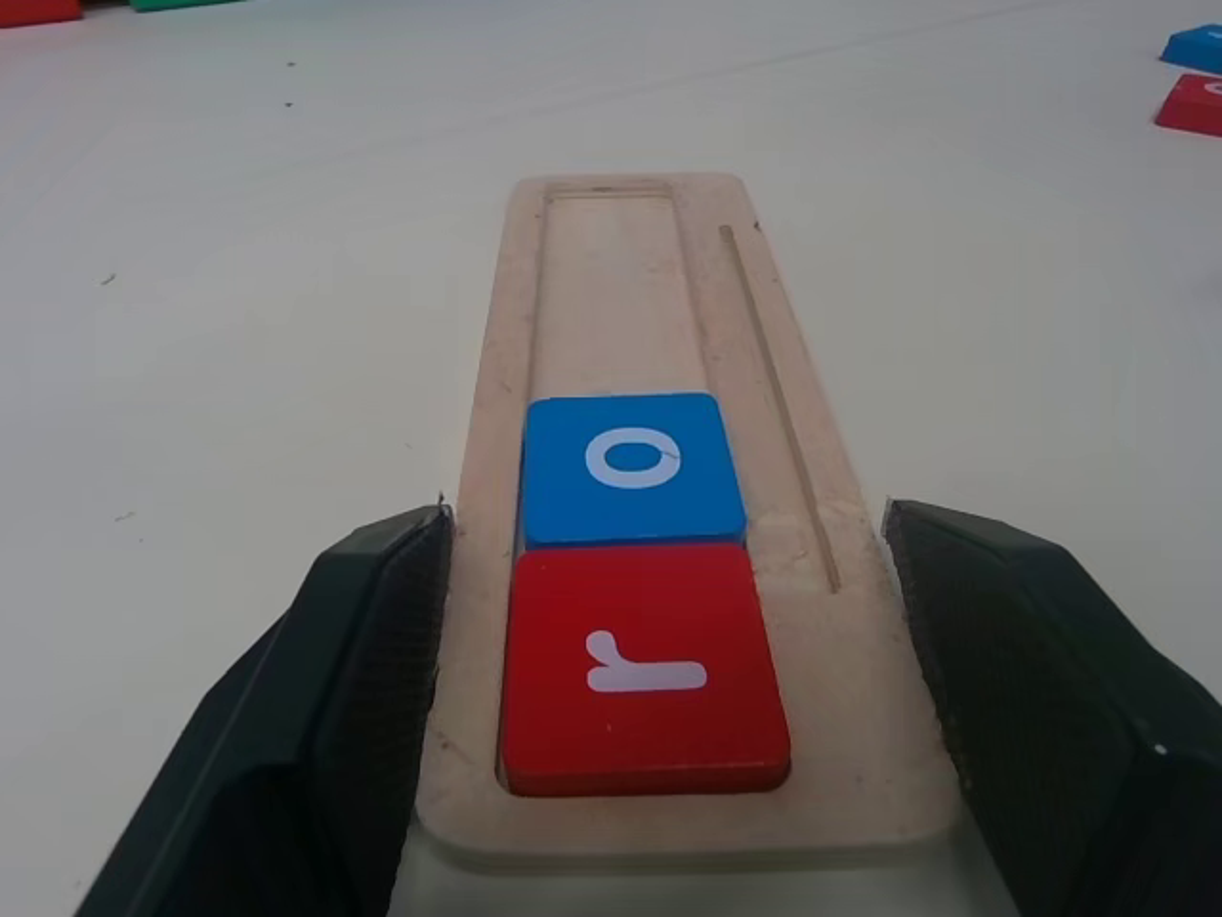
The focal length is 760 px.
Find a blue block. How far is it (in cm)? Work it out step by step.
Position in the image: (621, 469)
Edge pixels: (524, 474), (732, 466)
Apparent size = √((732 - 524)² + (474 - 466)²) = 208 px
Real size ≈ 3.1 cm
Depth = focal length · real size / apparent size = 760 · 3.1 / 208 = 11.3 cm
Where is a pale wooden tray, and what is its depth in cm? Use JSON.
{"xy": [638, 285], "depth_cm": 16.6}
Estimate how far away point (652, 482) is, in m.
0.111
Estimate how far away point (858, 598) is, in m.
0.101
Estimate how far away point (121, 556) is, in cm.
11.6
